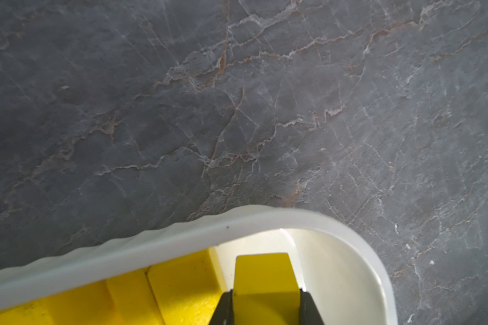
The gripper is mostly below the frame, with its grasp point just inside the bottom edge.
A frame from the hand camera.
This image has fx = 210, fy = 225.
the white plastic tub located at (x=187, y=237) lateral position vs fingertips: left 2.3 centimeters
